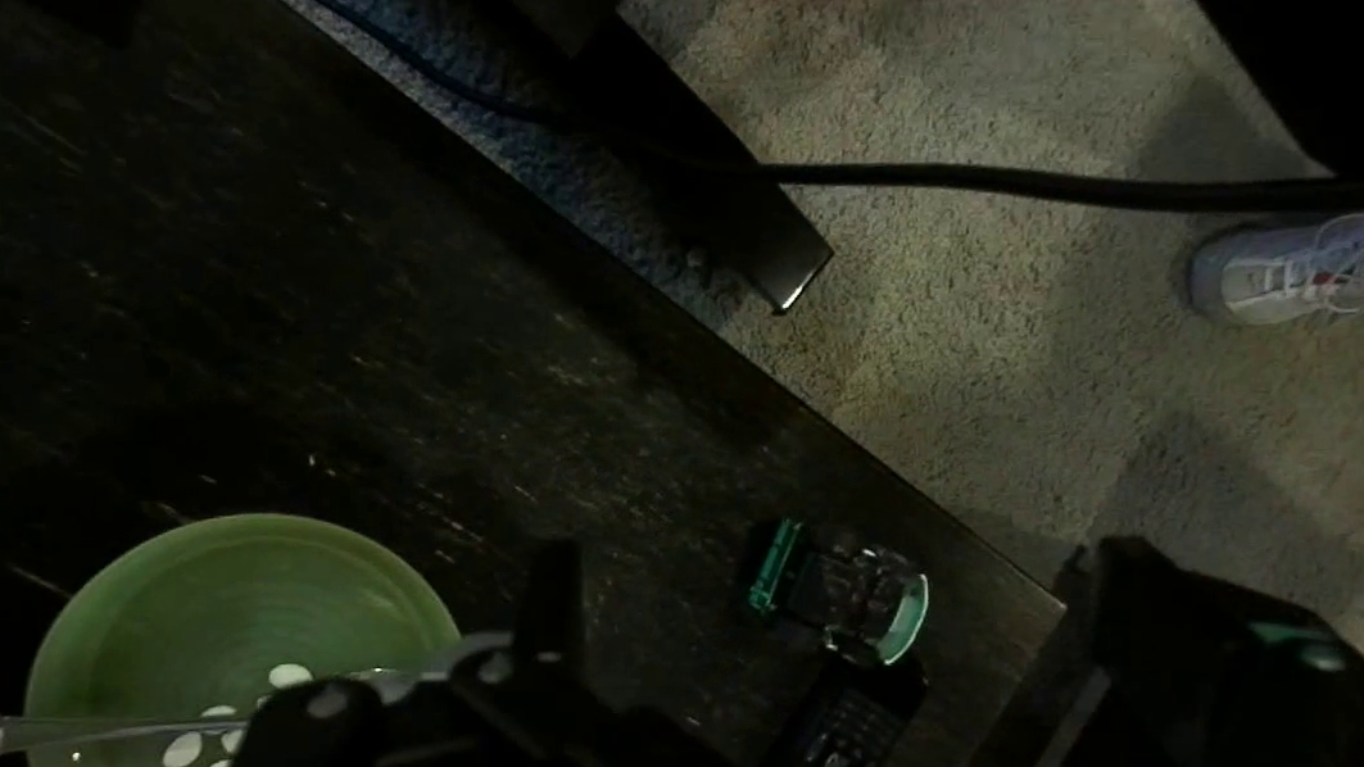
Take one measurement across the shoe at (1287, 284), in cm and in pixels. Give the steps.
True size ≈ 9.7 cm
Edges: (1281, 228), (1291, 319)
Apparent size = √((1291 - 1281)² + (319 - 228)²) = 92 px
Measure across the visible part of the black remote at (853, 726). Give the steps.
True size ≈ 5.6 cm
Edges: (806, 696), (890, 750)
Apparent size = √((890 - 806)² + (750 - 696)²) = 100 px
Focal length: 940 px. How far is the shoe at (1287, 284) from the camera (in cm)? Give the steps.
Distance from the camera = focal length × true size / apparent size = 940 × 9.7 / 92 = 99.1 cm
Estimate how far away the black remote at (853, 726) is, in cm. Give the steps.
Distance from the camera = focal length × true size / apparent size = 940 × 5.6 / 100 = 52.6 cm
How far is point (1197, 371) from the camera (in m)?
1.052
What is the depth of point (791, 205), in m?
0.788
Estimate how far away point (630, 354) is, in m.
0.470
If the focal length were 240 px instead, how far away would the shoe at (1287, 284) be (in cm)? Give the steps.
Distance from the camera = focal length × true size / apparent size = 240 × 9.7 / 92 = 25.3 cm
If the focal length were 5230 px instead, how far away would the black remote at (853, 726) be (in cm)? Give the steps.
Distance from the camera = focal length × true size / apparent size = 5230 × 5.6 / 100 = 292.9 cm
